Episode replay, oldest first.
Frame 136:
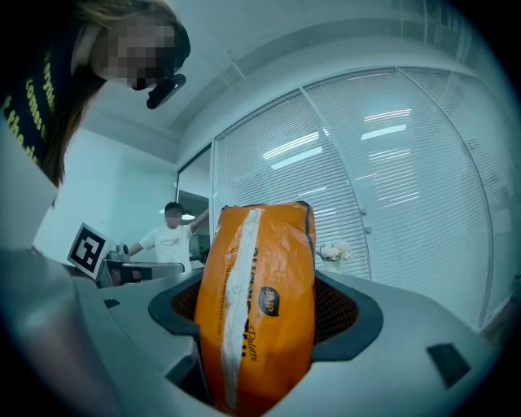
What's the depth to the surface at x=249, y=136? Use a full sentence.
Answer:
The surface at x=249, y=136 sits 42.0 in from the camera.
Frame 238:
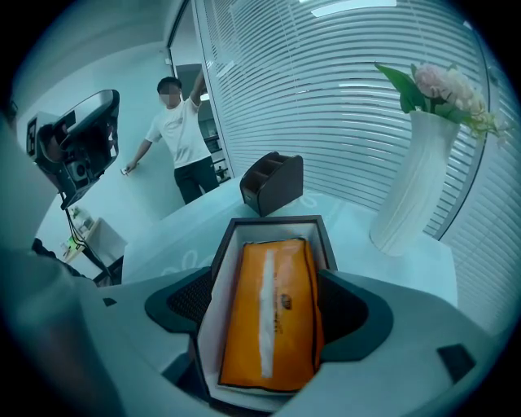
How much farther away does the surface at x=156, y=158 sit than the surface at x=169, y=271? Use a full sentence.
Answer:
The distance from the camera to the surface at x=156, y=158 exceeds that to the surface at x=169, y=271 by 31.3 in.
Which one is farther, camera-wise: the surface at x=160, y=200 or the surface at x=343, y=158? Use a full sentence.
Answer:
In terms of distance to the camera, between the surface at x=160, y=200 and the surface at x=343, y=158 the larger belongs to the surface at x=160, y=200.
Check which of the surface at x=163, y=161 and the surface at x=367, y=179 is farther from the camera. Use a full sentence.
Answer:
Of the surface at x=163, y=161 and the surface at x=367, y=179, the camera is farther from the surface at x=163, y=161.
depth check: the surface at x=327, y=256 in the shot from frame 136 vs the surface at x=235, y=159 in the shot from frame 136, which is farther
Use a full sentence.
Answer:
Between the surface at x=327, y=256 in the shot from frame 136 and the surface at x=235, y=159 in the shot from frame 136, the one lying at greater depth is the surface at x=235, y=159 in the shot from frame 136.
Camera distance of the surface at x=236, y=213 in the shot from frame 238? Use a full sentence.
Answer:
The camera's distance to the surface at x=236, y=213 in the shot from frame 238 comes out to 13.8 in.
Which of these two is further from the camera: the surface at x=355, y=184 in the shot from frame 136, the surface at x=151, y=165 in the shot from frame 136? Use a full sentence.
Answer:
Ranking the surface at x=355, y=184 in the shot from frame 136 and the surface at x=151, y=165 in the shot from frame 136 by depth, the farther comes out as the surface at x=151, y=165 in the shot from frame 136.
